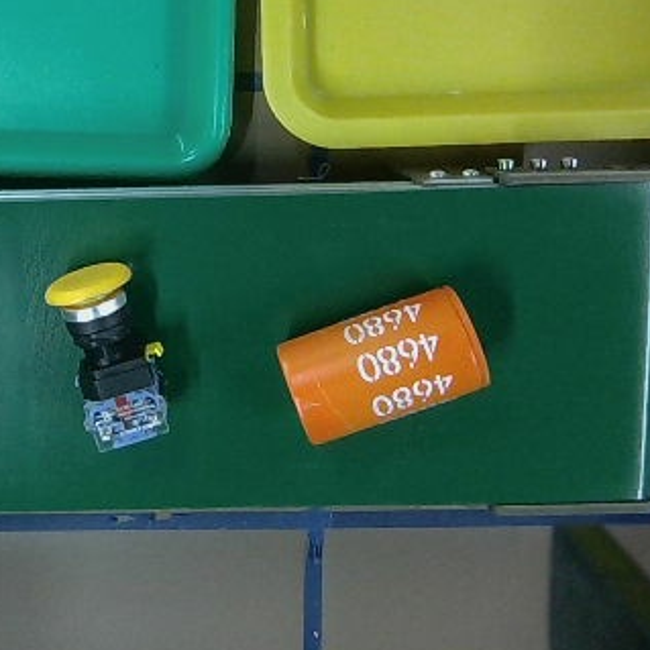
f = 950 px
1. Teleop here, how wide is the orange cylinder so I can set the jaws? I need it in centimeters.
Around 4.7 cm.
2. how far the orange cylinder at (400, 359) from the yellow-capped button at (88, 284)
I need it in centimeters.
Around 13.9 cm.
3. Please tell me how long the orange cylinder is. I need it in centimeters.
Around 8.3 cm.
